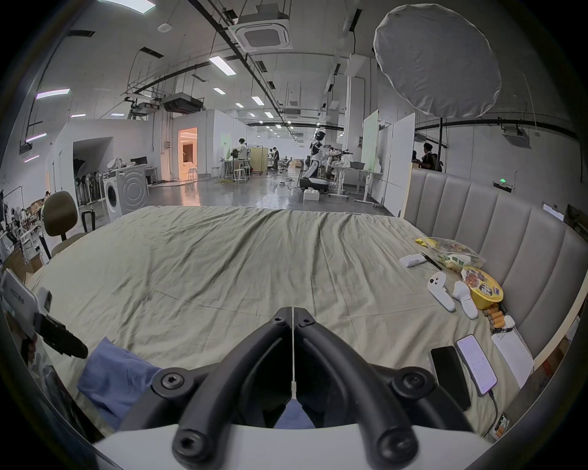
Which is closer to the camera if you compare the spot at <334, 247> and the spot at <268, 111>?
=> The spot at <334, 247>.
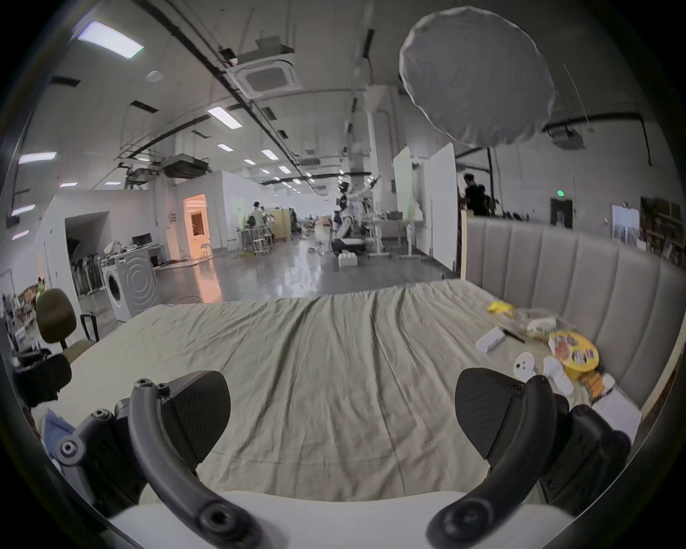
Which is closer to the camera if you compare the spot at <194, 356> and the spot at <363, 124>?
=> The spot at <194, 356>.
